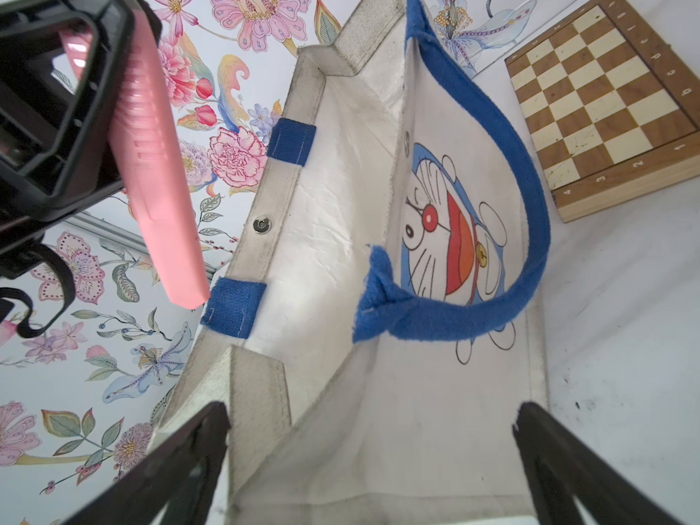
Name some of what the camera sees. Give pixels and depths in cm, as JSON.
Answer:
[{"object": "slim pink plastic art knife", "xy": [157, 180], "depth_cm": 15.2}, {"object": "white canvas pouch", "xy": [322, 227], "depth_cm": 27.1}]

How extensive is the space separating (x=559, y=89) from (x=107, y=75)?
0.38 metres

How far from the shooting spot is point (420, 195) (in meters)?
0.15

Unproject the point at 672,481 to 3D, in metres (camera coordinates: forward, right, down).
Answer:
(0.178, 0.203, 0.129)

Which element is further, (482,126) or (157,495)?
(482,126)

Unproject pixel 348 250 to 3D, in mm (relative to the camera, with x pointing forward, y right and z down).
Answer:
(270, -1, -11)

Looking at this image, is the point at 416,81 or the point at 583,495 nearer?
the point at 583,495

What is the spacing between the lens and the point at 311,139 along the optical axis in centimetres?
27.4

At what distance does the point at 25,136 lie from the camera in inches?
5.04

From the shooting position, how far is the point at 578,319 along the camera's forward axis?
0.24m

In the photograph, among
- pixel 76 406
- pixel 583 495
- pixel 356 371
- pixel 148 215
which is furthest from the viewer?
pixel 76 406

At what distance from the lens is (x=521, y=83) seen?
34.1 centimetres

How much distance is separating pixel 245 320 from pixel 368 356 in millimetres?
154

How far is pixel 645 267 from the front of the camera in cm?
22.3

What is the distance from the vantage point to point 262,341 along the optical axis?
237 millimetres

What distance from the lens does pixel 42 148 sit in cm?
13.0

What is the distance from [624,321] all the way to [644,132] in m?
0.15

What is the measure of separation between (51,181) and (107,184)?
0.066 feet
